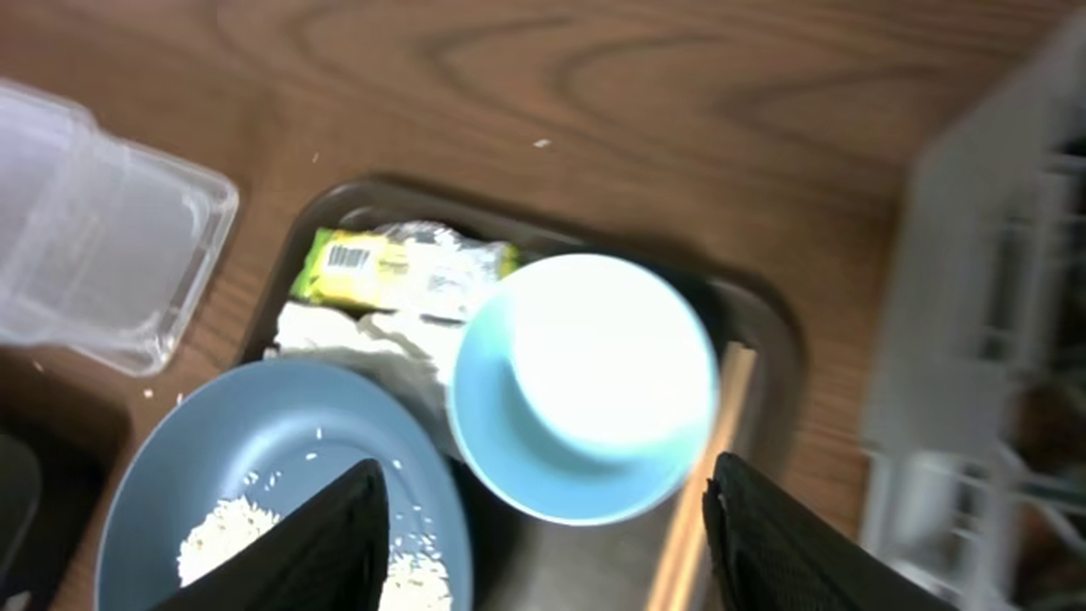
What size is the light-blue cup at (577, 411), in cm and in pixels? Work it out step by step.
True size: about 12.0 cm
Edge pixels: (542, 519), (628, 261)
Apparent size = sqrt((628 - 542)^2 + (519 - 261)^2) = 272 px
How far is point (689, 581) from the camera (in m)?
0.26
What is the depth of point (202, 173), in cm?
37.5
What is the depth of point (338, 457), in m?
0.30
